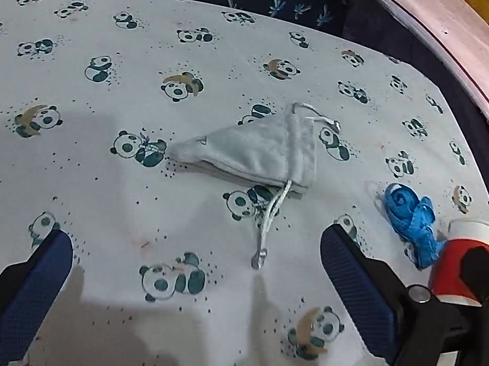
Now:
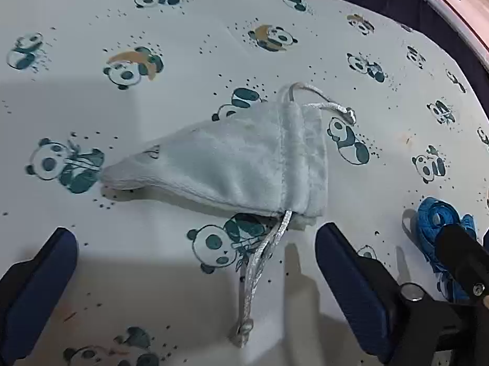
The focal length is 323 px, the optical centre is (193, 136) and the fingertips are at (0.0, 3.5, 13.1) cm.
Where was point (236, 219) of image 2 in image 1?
[255, 188]
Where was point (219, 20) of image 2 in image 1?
[242, 55]
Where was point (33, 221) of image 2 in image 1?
[119, 184]
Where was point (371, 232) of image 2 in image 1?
[350, 206]
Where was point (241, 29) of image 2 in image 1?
[258, 62]
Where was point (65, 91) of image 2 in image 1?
[134, 100]
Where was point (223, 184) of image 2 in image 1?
[248, 162]
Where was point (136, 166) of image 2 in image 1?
[193, 146]
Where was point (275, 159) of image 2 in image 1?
[281, 148]
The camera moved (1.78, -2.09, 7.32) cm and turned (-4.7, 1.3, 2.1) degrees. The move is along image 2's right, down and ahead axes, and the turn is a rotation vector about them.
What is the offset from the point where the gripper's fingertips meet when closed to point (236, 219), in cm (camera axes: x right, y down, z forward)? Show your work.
Same point in image 1: (255, 188)
Lens distortion: small
Without the rotation = (255, 188) rotated by (4.7, -1.3, -2.1) degrees = (248, 159)
Disparity in y = 159 - 219 = -60 px
Pixels from centre = 159 - 136 = 23 px
Depth = (focal length * move down - pixels from centre * move ahead) / disparity = (323 * (-2.09) - 23 * 7.32) / (-60) = (-675.07 - 168.36) / (-60) = -843.43 / (-60) = 14.1 cm
Right of the camera = (x - centre x) * depth / focal length = (236 - 193) * 14.1 / 323 = 1.9 cm
Down from the camera = (y - centre y) * depth / focal length = (219 - 136) * 14.1 / 323 = 3.6 cm
From the fingertips = (right, down, depth) - fingertips = (1.9, 3.6, 14.1) - (0.0, 3.5, 13.1) = (1.9, 0.1, 1.0) cm
Between the fingers? maybe
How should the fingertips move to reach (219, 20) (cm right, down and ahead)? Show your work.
Same point in image 1: (242, 55)
Lens distortion: small
Without the rotation = (242, 55) rotated by (4.7, -1.3, -2.1) degrees = (232, 25)
Disparity in x = 232 - 219 = 13 px
Pixels from centre = 232 - 193 = 39 px
Depth = (focal length * move right - pixels from centre * move ahead) / disparity = (323 * 1.78 - 39 * 7.32) / 13 = (574.94 - 285.48) / 13 = 289.46 / 13 = 22.3 cm
Right of the camera ≈ 1.9 cm
Down from the camera ≈ -8.4 cm
From the fingertips = (right, down, depth) - fingertips = (1.9, -8.4, 22.3) - (0.0, 3.5, 13.1) = (1.9, -11.9, 9.2) cm
Between the fingers? no
